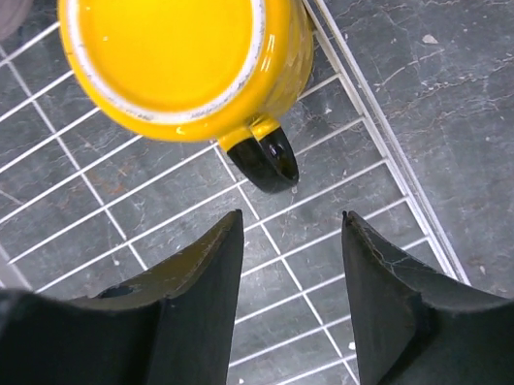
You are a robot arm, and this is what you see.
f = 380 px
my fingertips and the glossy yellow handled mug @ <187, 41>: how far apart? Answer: 77 millimeters
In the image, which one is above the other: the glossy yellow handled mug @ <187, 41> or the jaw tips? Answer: the glossy yellow handled mug @ <187, 41>
